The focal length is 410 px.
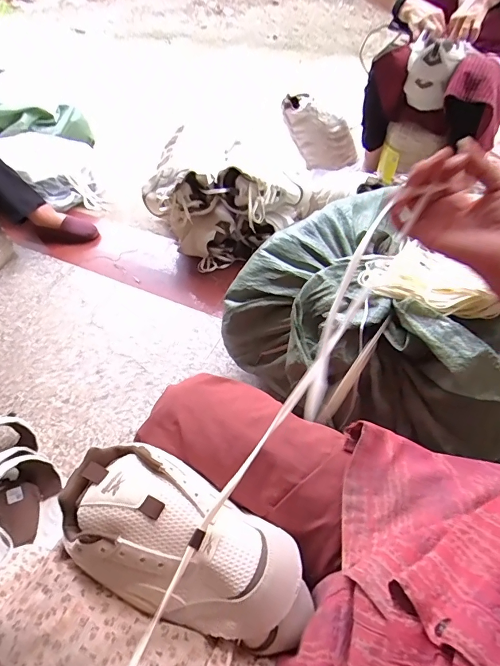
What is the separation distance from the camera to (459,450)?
649mm

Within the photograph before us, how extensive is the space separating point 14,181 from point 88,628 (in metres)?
1.288

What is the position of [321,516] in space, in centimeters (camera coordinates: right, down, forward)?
(6.7, 17.0, 37.8)

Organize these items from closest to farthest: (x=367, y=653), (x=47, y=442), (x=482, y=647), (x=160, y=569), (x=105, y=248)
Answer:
(x=482, y=647) < (x=367, y=653) < (x=160, y=569) < (x=47, y=442) < (x=105, y=248)

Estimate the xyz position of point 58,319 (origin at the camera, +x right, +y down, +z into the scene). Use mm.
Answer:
(-537, -38, 1142)

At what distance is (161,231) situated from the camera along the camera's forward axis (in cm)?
134.2

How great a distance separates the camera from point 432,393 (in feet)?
2.145

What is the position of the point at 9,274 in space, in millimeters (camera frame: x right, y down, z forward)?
(-763, -186, 1293)

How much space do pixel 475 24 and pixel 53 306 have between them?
1.412m

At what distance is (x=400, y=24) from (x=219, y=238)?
808mm

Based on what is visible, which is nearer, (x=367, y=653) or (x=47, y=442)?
(x=367, y=653)

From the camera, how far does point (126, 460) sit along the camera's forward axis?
39.3cm

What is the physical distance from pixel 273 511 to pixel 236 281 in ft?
1.649

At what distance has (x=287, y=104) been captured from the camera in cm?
148.2

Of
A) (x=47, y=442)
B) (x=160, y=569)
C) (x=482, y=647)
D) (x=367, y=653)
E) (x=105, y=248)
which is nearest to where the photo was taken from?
(x=482, y=647)

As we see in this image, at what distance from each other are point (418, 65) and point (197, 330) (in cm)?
92.6

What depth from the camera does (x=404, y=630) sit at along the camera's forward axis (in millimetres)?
233

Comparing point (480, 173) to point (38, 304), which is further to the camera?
point (38, 304)

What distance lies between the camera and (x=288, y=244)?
78.0 centimetres

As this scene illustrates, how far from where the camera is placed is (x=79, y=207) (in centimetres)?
146.4

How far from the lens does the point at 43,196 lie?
54.39 inches

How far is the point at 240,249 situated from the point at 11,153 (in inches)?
38.53
